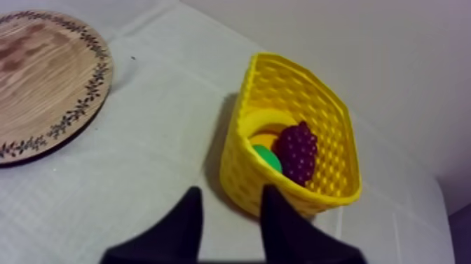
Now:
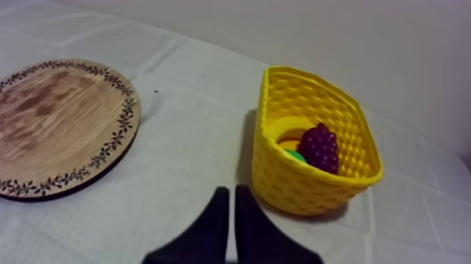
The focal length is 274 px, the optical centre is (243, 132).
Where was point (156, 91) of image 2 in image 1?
[133, 58]
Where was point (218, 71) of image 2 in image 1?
[204, 45]
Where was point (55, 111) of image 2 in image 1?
[22, 67]
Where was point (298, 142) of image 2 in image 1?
[276, 137]
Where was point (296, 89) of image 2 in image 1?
[283, 80]
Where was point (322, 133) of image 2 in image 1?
[303, 133]
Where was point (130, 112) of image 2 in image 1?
[101, 79]
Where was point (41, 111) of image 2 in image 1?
[7, 66]
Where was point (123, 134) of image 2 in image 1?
[89, 103]
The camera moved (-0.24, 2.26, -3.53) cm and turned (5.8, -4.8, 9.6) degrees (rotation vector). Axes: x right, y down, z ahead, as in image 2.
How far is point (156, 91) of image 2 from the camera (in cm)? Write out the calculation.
In image 1: (133, 58)
Lens distortion: too large to triangulate
Depth ~ 45.3 cm
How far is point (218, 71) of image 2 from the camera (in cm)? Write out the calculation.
In image 1: (204, 45)
Lens distortion: too large to triangulate
Depth ~ 55.4 cm
